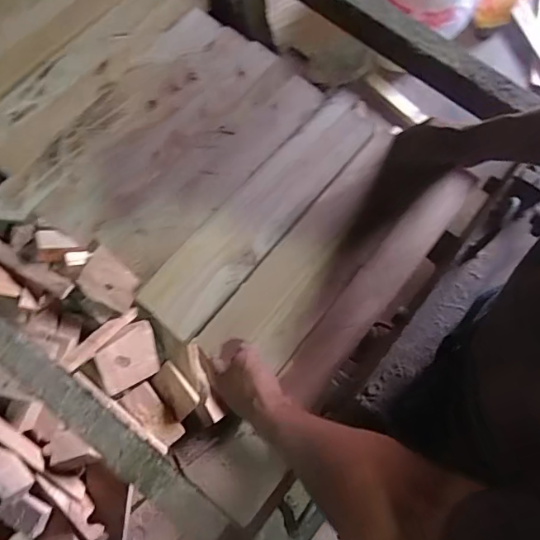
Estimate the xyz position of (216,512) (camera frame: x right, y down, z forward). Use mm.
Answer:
(-72, 326, 626)

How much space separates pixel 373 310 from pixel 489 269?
0.161 m

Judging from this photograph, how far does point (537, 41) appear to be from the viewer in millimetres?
1543

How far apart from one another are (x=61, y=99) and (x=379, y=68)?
1.060 m

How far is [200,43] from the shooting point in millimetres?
749

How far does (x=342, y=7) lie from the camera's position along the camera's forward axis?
2.387ft

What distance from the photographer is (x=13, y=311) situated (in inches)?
50.48

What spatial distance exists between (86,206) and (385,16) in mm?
543

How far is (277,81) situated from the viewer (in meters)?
0.729

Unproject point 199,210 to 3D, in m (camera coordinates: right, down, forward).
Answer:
(-0.105, -0.089, 0.689)

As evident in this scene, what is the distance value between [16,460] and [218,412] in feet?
1.572

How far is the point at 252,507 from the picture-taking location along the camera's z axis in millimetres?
1226

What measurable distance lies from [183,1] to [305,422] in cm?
69.2

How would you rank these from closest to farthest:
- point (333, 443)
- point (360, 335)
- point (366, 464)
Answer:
1. point (366, 464)
2. point (333, 443)
3. point (360, 335)

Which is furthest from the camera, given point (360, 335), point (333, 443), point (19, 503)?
point (19, 503)

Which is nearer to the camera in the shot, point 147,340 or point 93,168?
point 93,168

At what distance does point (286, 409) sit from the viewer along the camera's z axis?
18.79 inches

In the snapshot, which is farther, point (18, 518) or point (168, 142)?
point (18, 518)

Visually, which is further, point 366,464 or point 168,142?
point 168,142

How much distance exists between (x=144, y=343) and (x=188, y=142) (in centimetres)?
69.3

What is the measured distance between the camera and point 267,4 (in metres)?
1.291

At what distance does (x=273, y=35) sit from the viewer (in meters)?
1.361

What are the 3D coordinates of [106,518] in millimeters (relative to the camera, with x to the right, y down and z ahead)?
(-420, 639, 1198)
